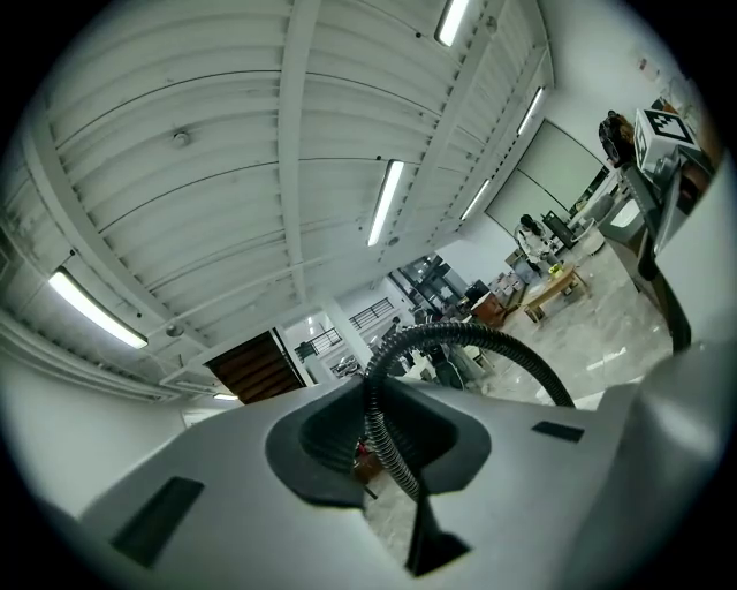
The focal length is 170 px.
Is the point at (309, 236) nearer the camera than the point at (369, 248), or is it the reverse?
Answer: The point at (309, 236) sits closer.
Which has the larger depth value, the point at (210, 239) or the point at (395, 226)?
Answer: That's the point at (395, 226).
Estimate depth: the point at (384, 149). [metres]
Answer: It's about 1.58 meters away.
